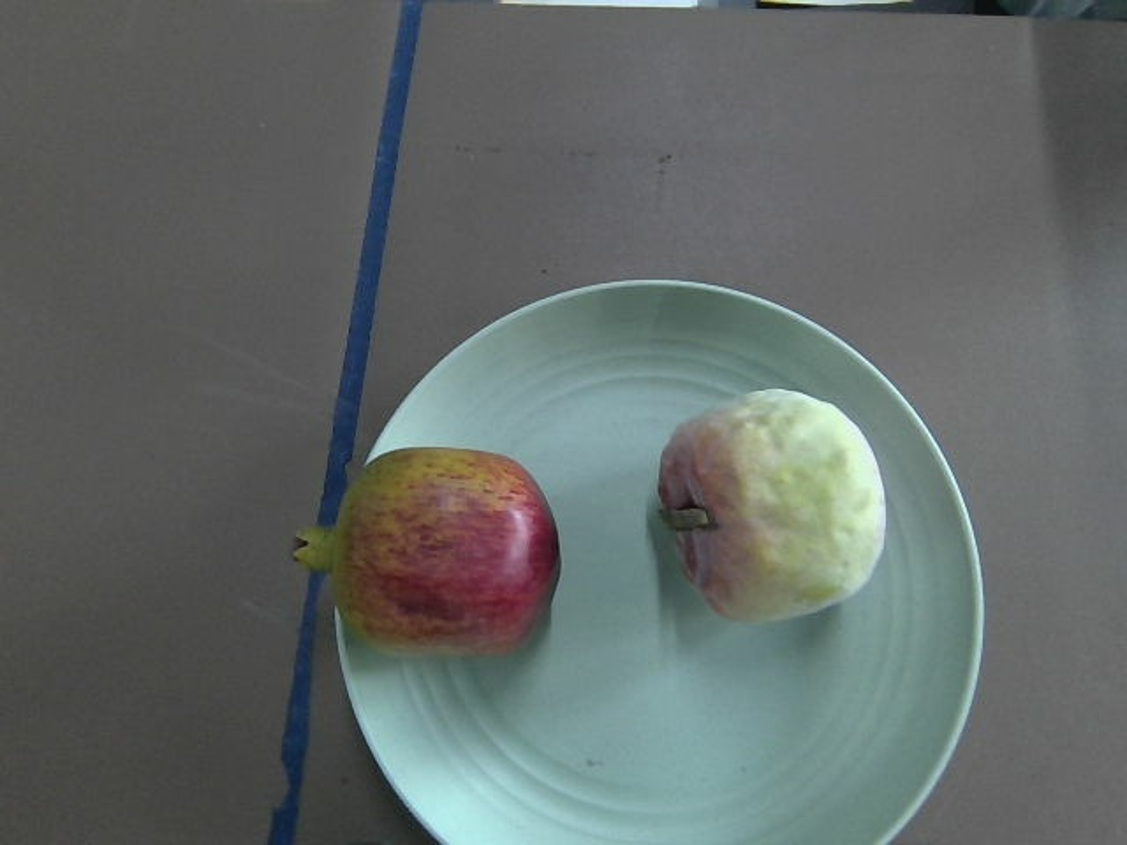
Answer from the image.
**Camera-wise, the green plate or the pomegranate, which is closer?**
pomegranate

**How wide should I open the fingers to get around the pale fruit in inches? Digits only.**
2.8

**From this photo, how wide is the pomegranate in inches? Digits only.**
3.6

